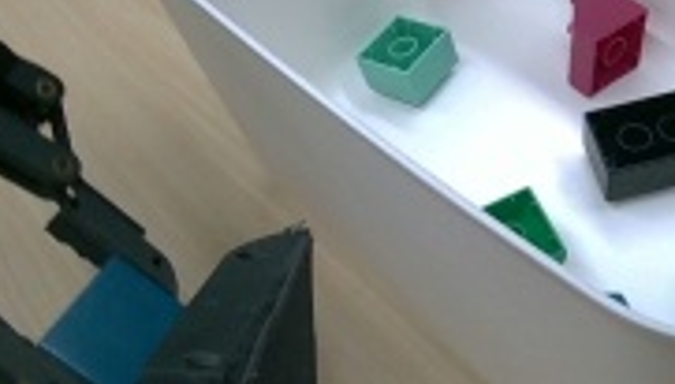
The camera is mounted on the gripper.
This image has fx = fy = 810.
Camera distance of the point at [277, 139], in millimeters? 268 millimeters
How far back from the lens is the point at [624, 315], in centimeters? 13.4 centimeters
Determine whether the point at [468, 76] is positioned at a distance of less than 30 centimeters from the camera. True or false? false
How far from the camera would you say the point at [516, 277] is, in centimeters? 16.1 centimeters
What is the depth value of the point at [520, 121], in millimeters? 349 millimeters
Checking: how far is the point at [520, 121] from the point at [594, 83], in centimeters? 3.6 centimeters
